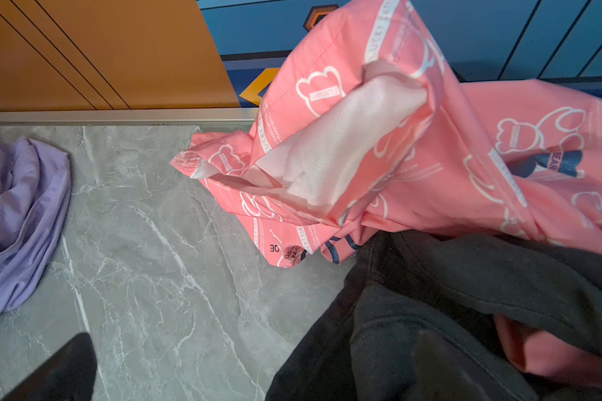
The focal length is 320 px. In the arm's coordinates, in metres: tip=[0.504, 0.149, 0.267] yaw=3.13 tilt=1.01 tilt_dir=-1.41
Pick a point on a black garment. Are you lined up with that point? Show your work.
Black garment: pixel (343, 399)
Spot straight below the gripper: (305, 356)
Offset right in the picture ~ 0.020 m
Offset up in the picture ~ -0.020 m
Picture right, in the arm's axes = (cos(yaw), sin(yaw)) = (cos(3.13), sin(3.13)) = (-1.000, 0.012)
Picture up, in the arm's axes = (-sin(yaw), cos(yaw)) = (-0.012, -1.000)
Move = offset right * picture right + offset up * picture up = 0.020 * (-1.000, 0.012) + (-0.020) * (-0.012, -1.000) = (-0.020, 0.020) m
New position = tip + move = (0.504, 0.149) + (-0.020, 0.020) = (0.484, 0.169) m
Length of the move = sqrt((-0.020)**2 + 0.020**2) = 0.028 m
Lined up (within 0.02 m)? 0.028 >= 0.02, so no
